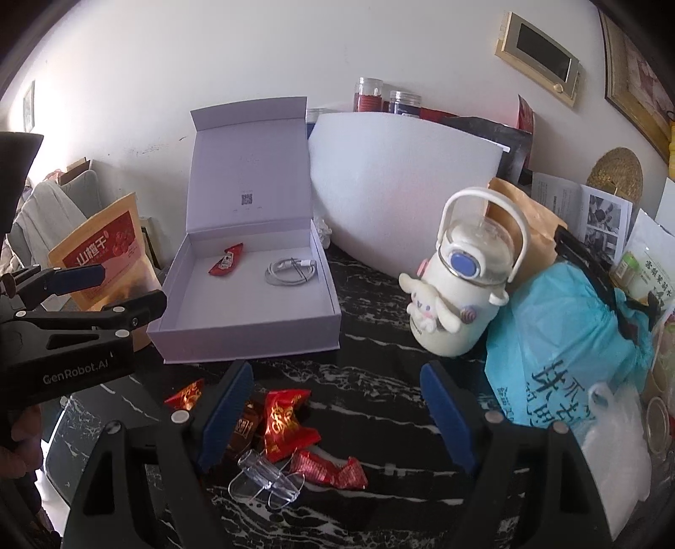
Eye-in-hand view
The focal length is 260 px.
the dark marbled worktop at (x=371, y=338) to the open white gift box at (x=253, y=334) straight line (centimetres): 14
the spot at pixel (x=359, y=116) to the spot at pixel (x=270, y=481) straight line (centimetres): 47
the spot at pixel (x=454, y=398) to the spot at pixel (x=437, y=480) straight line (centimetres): 19
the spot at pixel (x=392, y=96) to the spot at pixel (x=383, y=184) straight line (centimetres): 19
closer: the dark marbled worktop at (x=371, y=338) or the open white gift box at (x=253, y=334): open white gift box
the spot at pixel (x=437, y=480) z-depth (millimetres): 188
